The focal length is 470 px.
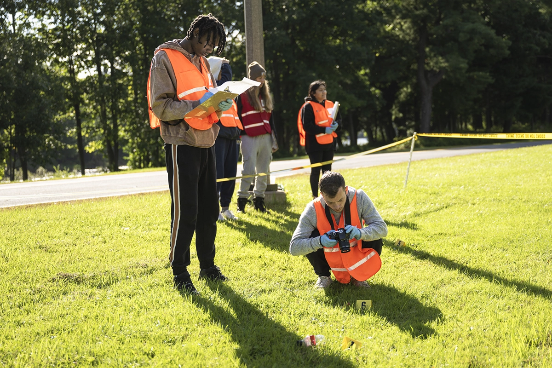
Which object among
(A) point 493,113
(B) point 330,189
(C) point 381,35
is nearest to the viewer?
(B) point 330,189

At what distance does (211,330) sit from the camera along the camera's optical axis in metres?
3.29

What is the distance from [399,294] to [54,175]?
2806 centimetres

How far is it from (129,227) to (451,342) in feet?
14.8

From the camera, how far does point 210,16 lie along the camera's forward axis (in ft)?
12.7

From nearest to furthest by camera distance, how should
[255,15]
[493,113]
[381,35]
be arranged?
[255,15], [381,35], [493,113]

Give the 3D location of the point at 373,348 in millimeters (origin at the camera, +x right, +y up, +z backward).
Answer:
(641, -1079, -3076)

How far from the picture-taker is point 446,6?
33.3 meters

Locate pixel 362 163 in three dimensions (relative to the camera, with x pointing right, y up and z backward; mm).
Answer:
(3164, 734, -17203)

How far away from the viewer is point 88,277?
437 cm

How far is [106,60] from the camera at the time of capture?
100 ft

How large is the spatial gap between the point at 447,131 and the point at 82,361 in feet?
149

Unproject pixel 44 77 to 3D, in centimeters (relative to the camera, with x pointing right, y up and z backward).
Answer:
(-1288, 593, -2612)

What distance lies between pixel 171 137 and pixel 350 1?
31.0 meters

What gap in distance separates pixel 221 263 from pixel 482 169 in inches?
379

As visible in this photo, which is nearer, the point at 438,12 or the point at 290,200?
the point at 290,200

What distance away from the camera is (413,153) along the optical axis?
2180 cm

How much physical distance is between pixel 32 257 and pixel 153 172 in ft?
35.2

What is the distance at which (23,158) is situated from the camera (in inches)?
1089

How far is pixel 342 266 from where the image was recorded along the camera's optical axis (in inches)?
160

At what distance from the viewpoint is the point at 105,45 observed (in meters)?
29.9

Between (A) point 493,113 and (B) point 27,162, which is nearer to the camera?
(B) point 27,162

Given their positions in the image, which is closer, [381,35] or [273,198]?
[273,198]
